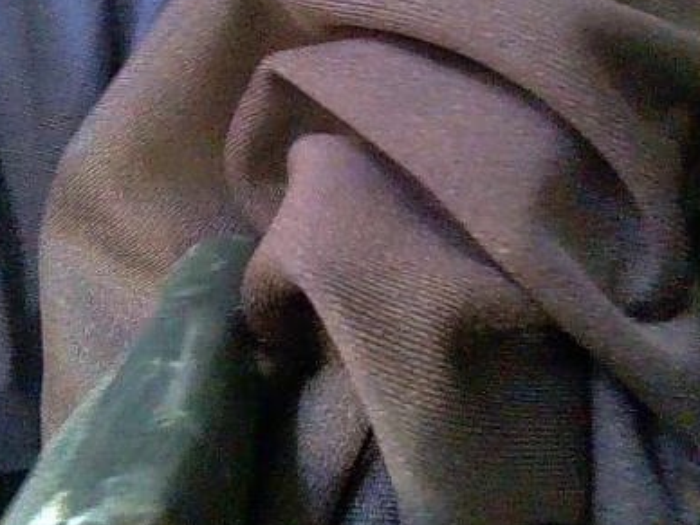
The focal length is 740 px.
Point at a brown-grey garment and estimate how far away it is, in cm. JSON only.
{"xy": [515, 73], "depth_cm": 7.2}
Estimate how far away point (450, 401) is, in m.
0.07
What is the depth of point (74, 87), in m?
0.11
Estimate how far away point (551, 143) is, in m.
0.07
